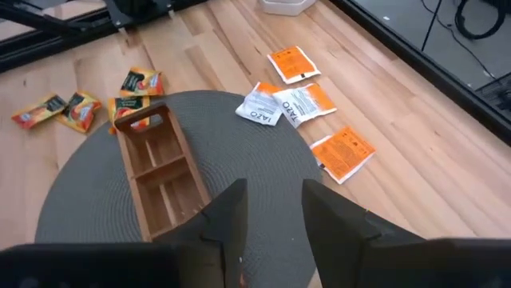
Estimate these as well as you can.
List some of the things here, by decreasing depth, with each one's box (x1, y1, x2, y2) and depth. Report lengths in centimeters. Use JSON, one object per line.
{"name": "black cable", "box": [454, 0, 506, 40], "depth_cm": 166.4}
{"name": "orange white tea packet", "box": [267, 46, 321, 84], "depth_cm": 44.2}
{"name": "orange yellow snack packet", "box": [121, 67, 164, 97], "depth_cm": 43.9}
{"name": "orange yellow snack packet", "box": [11, 94, 66, 130], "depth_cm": 43.7}
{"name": "orange yellow snack packet", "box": [107, 96, 150, 134], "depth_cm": 41.3}
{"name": "orange yellow snack packet", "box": [57, 91, 101, 133], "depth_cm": 41.1}
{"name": "orange white tea packet", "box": [236, 82, 282, 126], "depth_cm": 39.9}
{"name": "orange white tea packet", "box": [273, 83, 337, 128], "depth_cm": 39.0}
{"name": "orange white tea packet", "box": [311, 126, 375, 184], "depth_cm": 35.2}
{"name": "round gray placemat", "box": [35, 91, 321, 288], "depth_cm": 34.6}
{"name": "brown wooden box", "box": [115, 103, 211, 242], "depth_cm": 34.0}

